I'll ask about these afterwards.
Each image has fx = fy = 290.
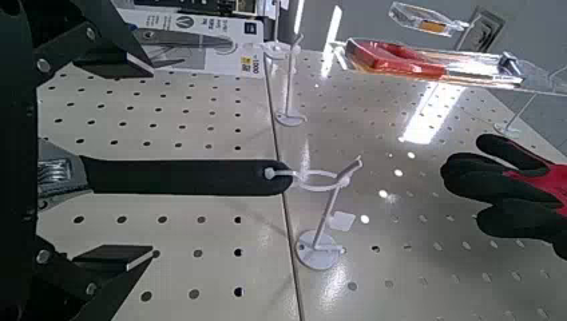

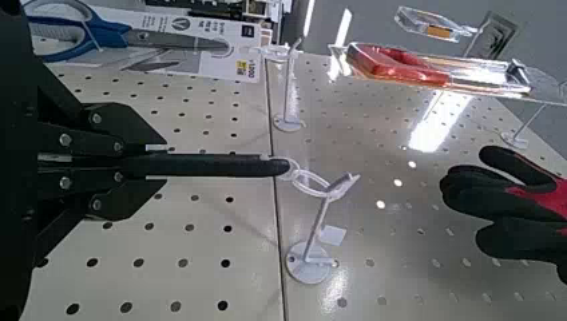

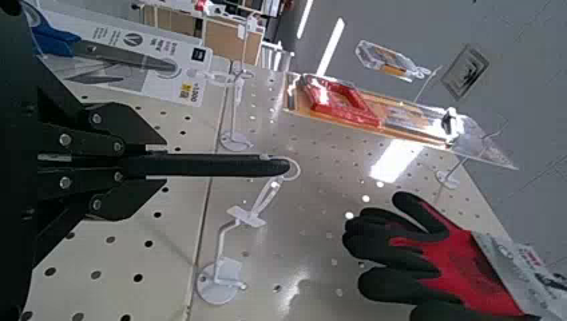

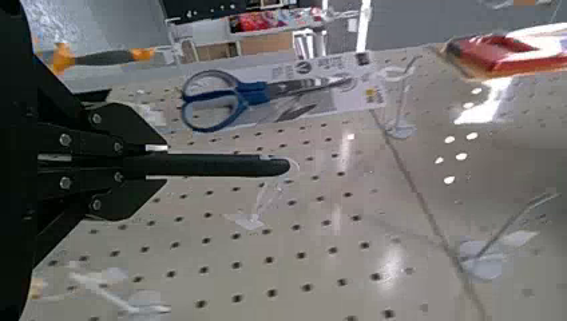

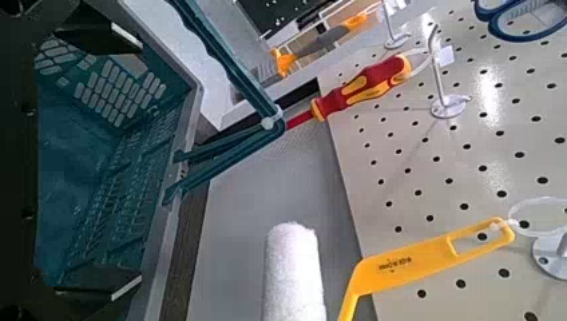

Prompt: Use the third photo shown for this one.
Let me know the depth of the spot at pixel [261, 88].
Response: Approximately 463 mm.

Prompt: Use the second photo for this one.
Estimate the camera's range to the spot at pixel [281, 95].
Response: Approximately 385 mm.

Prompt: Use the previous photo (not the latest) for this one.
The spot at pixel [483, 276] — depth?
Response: Approximately 233 mm.

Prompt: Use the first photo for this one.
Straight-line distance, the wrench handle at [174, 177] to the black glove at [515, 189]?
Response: Approximately 207 mm.

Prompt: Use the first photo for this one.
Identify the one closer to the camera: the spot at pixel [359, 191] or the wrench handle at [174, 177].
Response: The wrench handle at [174, 177].

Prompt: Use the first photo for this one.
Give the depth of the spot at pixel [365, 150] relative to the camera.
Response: Approximately 328 mm.

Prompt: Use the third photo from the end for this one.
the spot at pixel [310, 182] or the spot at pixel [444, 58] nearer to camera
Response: The spot at pixel [310, 182].

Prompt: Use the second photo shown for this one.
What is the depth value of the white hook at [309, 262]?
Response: Approximately 215 mm.

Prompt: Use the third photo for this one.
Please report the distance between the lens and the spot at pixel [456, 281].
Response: Approximately 215 mm.

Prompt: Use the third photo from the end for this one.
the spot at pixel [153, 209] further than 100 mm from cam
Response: Yes.

